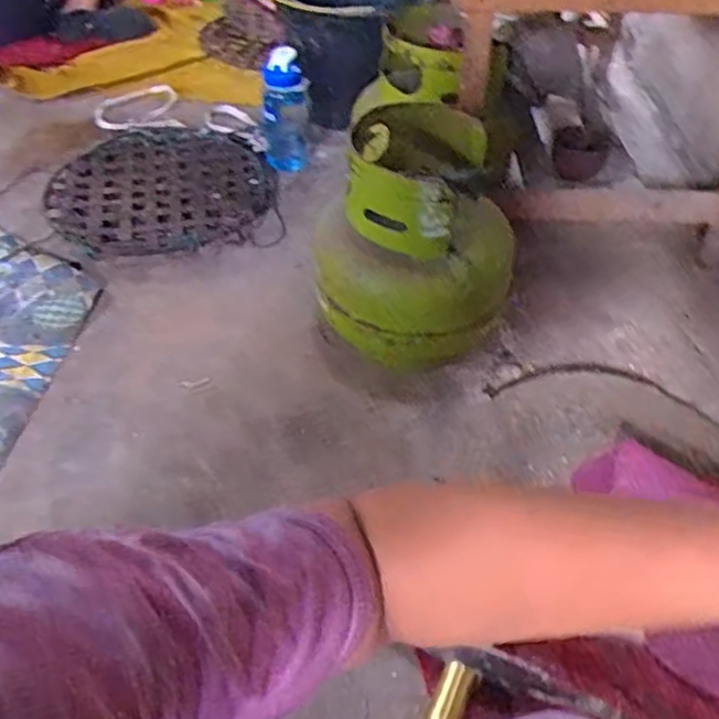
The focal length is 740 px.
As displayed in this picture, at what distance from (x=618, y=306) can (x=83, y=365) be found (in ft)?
2.726

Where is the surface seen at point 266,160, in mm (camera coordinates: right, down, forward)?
(-187, -399, 1491)

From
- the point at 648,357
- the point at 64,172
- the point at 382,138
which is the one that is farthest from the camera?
the point at 64,172

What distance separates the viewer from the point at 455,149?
1.010 meters

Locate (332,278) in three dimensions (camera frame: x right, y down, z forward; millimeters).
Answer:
(-34, -103, 950)

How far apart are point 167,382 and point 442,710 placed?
1.867 ft

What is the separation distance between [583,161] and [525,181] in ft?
0.323

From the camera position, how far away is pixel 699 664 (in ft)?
2.293

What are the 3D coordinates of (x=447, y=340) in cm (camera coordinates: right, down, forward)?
(11.3, -2.5, 95.6)

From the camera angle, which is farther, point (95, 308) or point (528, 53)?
point (528, 53)

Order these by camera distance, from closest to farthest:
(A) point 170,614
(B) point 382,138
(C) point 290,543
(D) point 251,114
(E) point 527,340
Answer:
(A) point 170,614 < (C) point 290,543 < (B) point 382,138 < (E) point 527,340 < (D) point 251,114

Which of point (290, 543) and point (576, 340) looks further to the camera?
point (576, 340)

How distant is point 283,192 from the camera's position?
137.8 cm

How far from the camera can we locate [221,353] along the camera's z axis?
1052 mm

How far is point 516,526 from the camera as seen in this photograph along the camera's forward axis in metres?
0.329

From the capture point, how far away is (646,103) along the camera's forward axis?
1522mm

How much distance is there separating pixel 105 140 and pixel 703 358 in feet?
4.233

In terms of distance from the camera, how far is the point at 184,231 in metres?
1.289

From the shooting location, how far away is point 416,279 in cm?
91.1

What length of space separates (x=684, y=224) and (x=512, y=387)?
441mm

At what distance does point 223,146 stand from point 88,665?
140.8 cm

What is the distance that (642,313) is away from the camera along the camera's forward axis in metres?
1.128

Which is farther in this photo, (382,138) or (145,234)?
(145,234)
